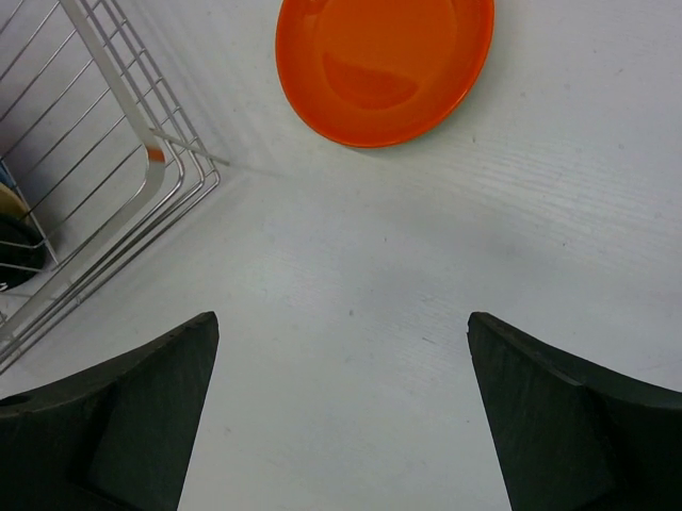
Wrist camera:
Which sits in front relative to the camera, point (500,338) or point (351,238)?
point (500,338)
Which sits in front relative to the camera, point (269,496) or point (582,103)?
point (582,103)
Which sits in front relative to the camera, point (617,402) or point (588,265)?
point (617,402)
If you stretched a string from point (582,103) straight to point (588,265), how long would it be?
about 4.1in
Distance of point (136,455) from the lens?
about 3.6in
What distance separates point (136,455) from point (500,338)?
about 3.8in
